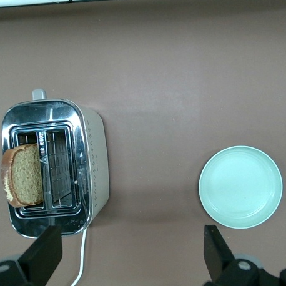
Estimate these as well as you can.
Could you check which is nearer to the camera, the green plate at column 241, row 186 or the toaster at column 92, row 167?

toaster

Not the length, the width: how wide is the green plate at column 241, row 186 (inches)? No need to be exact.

8

